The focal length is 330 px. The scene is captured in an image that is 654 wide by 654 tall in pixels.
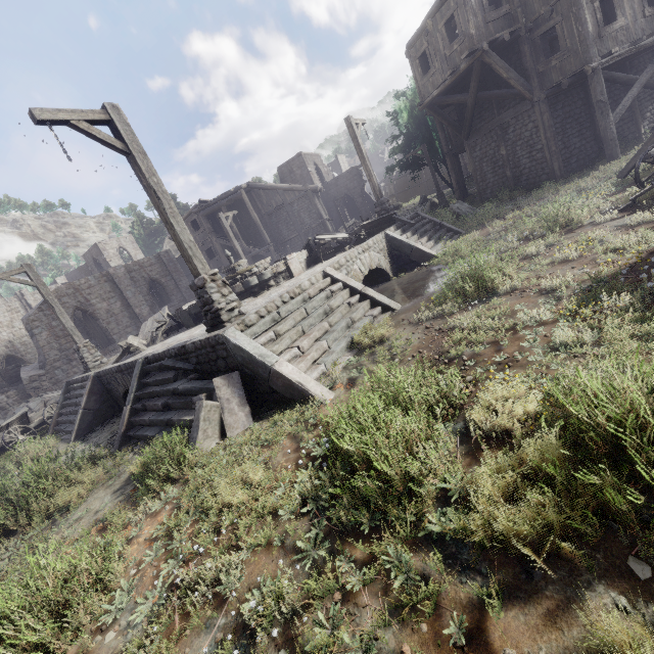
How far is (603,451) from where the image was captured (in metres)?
2.30

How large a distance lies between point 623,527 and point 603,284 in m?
4.14

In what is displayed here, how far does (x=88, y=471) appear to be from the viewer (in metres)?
6.66

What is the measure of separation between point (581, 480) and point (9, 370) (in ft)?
119

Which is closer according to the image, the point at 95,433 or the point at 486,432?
the point at 486,432

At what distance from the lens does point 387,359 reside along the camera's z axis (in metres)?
6.02

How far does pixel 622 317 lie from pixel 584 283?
59.0 inches

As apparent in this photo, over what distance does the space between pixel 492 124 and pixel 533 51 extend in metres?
3.37

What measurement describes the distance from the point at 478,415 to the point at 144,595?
386 cm

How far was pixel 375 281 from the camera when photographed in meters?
12.1

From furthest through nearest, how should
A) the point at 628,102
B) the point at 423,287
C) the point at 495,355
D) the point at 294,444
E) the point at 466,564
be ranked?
the point at 628,102
the point at 423,287
the point at 294,444
the point at 495,355
the point at 466,564

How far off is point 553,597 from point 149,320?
617 inches

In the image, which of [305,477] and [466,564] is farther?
[305,477]

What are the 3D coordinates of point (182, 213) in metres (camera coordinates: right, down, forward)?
(-34.08, -26.85, 77.06)

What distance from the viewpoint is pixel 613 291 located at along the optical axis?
14.9 ft

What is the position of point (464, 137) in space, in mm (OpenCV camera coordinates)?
(8058, -11114, 19172)

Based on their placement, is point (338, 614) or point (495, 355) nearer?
point (338, 614)

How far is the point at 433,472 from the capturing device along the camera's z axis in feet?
9.62

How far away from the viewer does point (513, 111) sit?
16.1m

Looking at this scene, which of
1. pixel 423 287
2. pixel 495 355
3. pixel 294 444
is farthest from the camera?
pixel 423 287

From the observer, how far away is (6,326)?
124 feet

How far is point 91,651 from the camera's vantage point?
2.96m

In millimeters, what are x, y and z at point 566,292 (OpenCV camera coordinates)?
(3813, -545, 5203)
